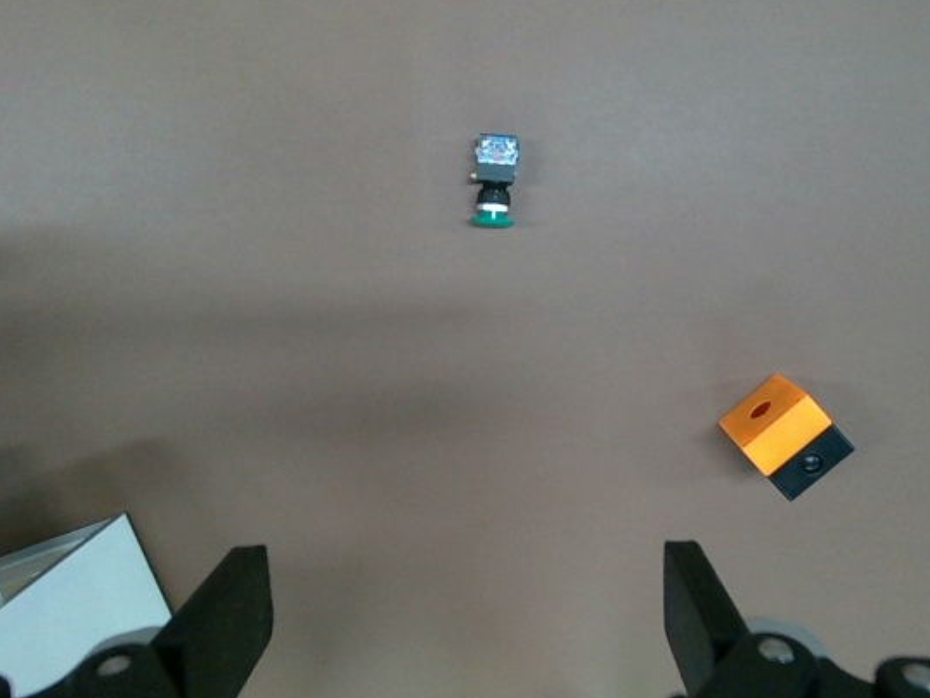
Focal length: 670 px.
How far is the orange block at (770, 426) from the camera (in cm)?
55.8
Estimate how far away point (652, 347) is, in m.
0.625
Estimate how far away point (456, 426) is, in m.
0.643
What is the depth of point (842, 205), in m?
0.597
